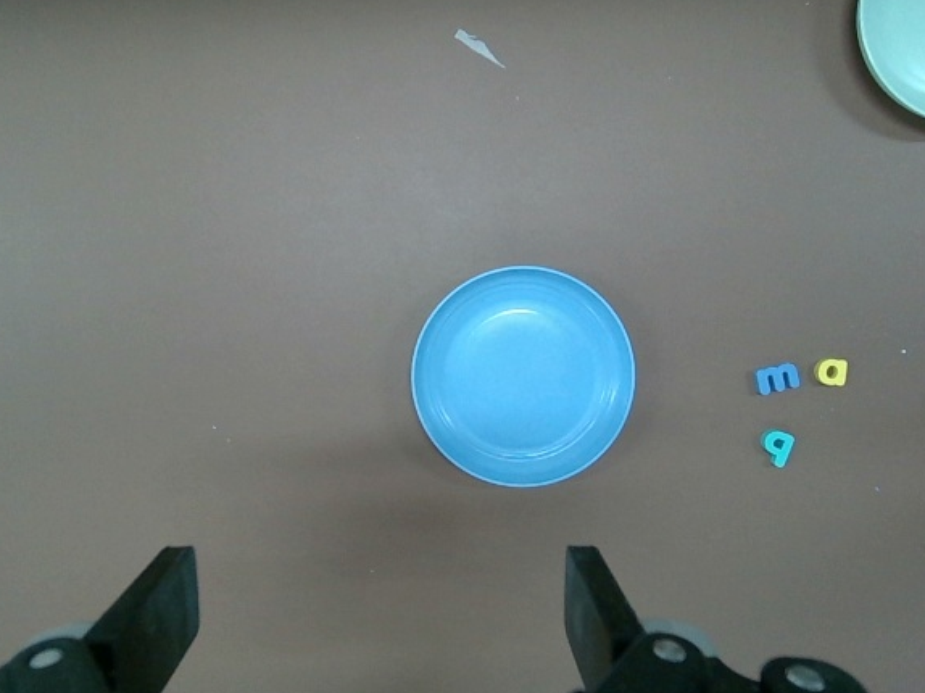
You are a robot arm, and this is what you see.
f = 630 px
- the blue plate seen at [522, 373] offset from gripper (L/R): right 10.1 centimetres
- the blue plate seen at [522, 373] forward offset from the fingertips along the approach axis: 40.6 centimetres
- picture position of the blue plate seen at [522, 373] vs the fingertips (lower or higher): higher
